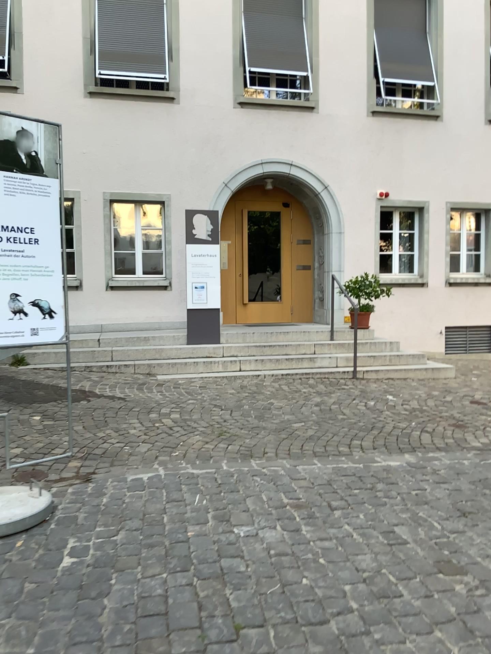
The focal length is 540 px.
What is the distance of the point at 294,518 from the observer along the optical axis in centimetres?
309

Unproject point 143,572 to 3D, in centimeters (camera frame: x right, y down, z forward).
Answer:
(-45, 113, 243)

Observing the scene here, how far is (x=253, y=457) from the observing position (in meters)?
4.29

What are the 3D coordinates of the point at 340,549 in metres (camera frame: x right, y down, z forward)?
(0.47, 1.14, 2.70)

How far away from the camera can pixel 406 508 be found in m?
3.29

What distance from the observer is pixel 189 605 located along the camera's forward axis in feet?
7.11

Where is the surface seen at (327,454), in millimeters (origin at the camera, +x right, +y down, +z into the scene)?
(677, 1102, 4441)

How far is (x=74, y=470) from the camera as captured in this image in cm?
382

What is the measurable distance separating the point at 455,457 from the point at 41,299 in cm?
337

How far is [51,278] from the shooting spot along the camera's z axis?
3.20m

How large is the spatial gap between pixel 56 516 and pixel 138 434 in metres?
1.71

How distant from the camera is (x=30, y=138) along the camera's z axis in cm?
312

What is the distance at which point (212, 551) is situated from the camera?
2641 millimetres

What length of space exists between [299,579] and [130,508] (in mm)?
1200

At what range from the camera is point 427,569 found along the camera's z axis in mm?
2523

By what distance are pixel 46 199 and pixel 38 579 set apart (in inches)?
80.0
